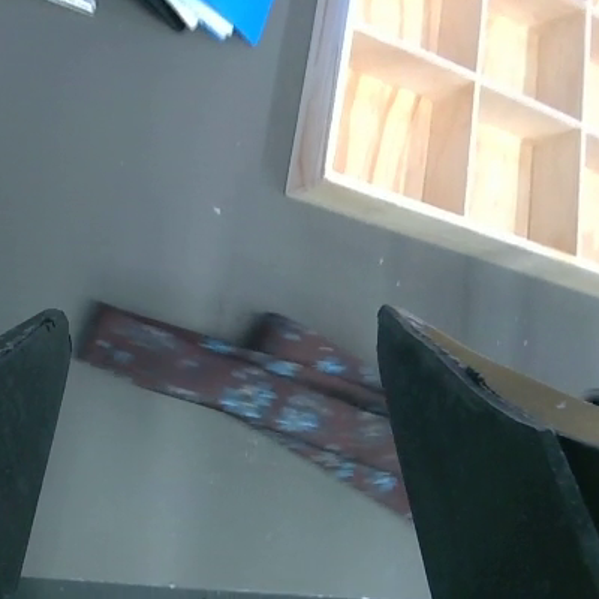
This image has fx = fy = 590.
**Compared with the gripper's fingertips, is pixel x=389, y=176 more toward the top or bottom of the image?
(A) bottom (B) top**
B

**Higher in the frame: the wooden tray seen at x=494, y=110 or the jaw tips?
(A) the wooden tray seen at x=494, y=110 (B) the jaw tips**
A

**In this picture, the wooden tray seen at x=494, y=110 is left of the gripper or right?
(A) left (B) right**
B

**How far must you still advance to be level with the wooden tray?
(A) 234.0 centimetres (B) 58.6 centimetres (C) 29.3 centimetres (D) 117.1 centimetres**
C

